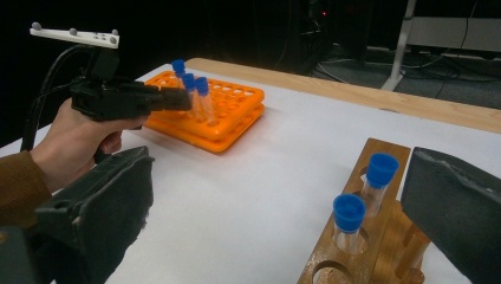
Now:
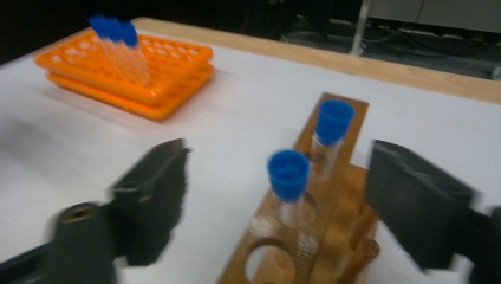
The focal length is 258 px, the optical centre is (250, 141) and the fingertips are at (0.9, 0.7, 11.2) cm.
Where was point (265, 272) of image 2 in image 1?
out of view
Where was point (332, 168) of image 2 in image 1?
[380, 206]
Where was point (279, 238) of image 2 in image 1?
[337, 261]
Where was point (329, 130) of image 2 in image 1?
[377, 178]
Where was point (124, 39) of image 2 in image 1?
[198, 88]
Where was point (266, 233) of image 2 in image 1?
[327, 257]
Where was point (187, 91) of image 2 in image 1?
[242, 128]
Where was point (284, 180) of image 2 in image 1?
[347, 217]
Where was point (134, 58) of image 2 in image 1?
[204, 103]
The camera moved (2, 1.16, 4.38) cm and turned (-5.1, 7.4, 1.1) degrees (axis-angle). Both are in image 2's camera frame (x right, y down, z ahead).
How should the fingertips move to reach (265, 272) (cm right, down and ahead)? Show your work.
Same point in image 1: out of view, so can't triangulate
Depth by eye ≈ 17.5 cm
Right of the camera = (x - centre x) × depth / focal length = (265 - 250) × 17.5 / 258 = 1.0 cm
Down from the camera = (y - centre y) × depth / focal length = (272 - 141) × 17.5 / 258 = 8.9 cm
From the fingertips = (right, down, depth) - fingertips = (1.0, 8.9, 17.5) - (0.9, 0.7, 11.2) = (0.1, 8.2, 6.3) cm
Between the fingers? no
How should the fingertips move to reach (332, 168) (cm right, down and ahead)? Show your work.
Same point in image 1: (380, 206)
Lens distortion: small
With the camera's turn undone = (380, 206) rotated by (5.1, -7.4, -1.1) degrees = (340, 177)
Disparity in y = 177 - 168 = 9 px, too small to triangulate
Depth by eye ≈ 14.3 cm
Right of the camera = (x - centre x) × depth / focal length = (332 - 250) × 14.3 / 258 = 4.5 cm
Down from the camera = (y - centre y) × depth / focal length = (168 - 141) × 14.3 / 258 = 1.5 cm
From the fingertips = (right, down, depth) - fingertips = (4.5, 1.5, 14.3) - (0.9, 0.7, 11.2) = (3.6, 0.8, 3.1) cm
Between the fingers? no
